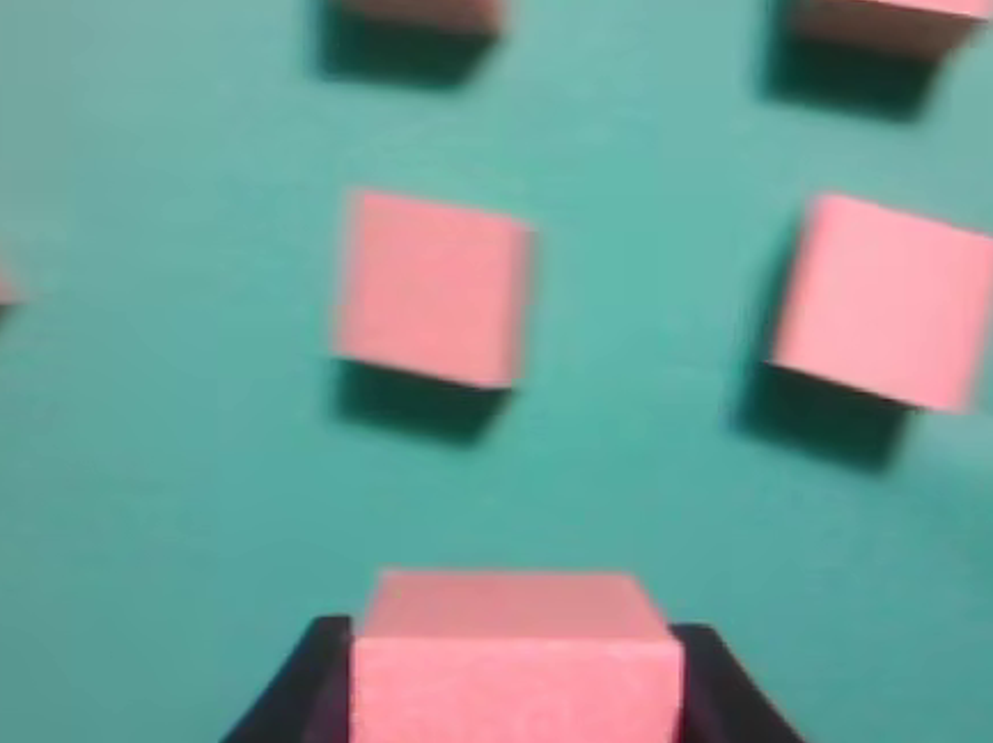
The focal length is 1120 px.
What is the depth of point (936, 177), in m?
0.213
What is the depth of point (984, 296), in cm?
18.6
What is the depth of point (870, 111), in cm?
21.0
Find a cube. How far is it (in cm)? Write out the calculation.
Location: (890, 294)
Opposite edges: (793, 277), (987, 330)
Span in pixels = √((987 − 793)² + (330 − 277)²) = 201 px
True span ≈ 3.2 cm
Depth = focal length × true span ÷ span in pixels = 1120 × 3.2 ÷ 201 = 17.8 cm
